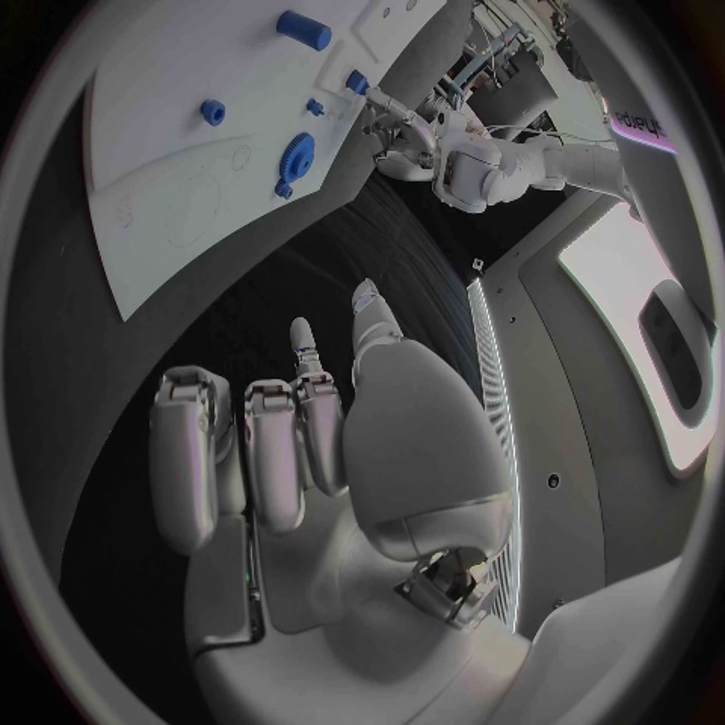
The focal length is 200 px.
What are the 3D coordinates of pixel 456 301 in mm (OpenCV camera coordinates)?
(1194, -572, 2227)

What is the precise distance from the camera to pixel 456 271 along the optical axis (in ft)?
9.009

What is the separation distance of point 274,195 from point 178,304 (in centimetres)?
18.0

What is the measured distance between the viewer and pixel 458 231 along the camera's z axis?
2334 mm

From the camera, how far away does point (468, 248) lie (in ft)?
8.100

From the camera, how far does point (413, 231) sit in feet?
6.242

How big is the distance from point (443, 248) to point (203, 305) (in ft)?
9.658

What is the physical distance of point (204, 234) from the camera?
0.579 ft

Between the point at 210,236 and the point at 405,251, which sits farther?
the point at 405,251

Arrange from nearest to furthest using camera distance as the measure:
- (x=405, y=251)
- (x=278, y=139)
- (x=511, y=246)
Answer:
1. (x=278, y=139)
2. (x=405, y=251)
3. (x=511, y=246)

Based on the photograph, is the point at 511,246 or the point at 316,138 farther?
the point at 511,246

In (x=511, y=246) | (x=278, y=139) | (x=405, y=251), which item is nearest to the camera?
(x=278, y=139)

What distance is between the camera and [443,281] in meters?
2.078

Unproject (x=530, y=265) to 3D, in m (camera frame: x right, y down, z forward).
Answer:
(2.208, -0.977, 1.919)

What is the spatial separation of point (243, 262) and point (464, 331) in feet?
7.437

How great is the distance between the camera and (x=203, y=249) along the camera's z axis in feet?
0.623

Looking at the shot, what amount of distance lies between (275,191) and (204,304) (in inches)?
6.90

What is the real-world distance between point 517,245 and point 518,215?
36.6 cm

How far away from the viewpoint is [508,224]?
209.3cm

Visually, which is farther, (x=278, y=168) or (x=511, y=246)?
(x=511, y=246)

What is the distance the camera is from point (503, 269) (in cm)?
233.8

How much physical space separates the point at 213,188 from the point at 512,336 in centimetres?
262.6

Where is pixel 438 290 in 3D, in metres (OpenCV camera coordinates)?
(0.799, -0.550, 1.852)
